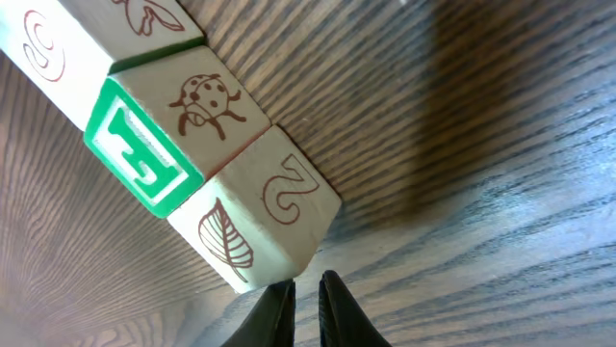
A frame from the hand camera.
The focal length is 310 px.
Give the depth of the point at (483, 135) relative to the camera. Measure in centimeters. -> 7.1 cm
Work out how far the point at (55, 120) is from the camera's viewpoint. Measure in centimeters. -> 14.4 cm
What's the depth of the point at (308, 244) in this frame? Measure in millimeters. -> 82 mm
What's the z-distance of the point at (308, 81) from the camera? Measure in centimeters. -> 8.2 cm
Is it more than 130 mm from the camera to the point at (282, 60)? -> no
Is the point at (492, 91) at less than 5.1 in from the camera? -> yes
